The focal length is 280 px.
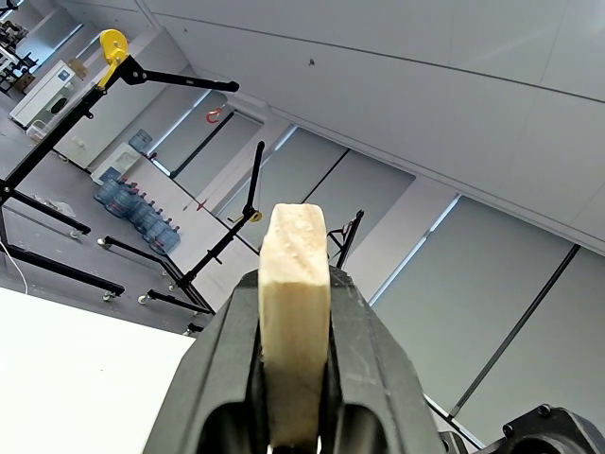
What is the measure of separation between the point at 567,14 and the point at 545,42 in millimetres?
147

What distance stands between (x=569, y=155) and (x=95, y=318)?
2.46 m

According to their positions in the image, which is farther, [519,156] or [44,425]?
[519,156]

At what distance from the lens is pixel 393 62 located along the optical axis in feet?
6.94

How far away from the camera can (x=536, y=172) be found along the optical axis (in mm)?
1998

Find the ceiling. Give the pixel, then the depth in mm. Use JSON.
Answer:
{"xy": [425, 57], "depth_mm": 1925}

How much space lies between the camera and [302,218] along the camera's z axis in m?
0.08

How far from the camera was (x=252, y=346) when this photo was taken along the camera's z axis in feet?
0.20

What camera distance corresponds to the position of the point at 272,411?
0.07 meters

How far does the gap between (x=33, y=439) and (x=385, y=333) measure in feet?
1.10

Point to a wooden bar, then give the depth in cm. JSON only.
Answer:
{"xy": [294, 274], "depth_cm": 5.8}

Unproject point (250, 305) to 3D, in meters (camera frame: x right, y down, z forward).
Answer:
(-0.013, 0.014, 0.069)

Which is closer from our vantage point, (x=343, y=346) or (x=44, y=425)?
(x=343, y=346)

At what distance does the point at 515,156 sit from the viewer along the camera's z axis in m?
2.02

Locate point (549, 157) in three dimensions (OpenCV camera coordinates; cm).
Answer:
(160.3, -58.6, 185.5)

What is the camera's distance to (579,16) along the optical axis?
1256mm

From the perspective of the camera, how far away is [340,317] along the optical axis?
0.220 ft

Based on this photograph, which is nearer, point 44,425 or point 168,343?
point 44,425
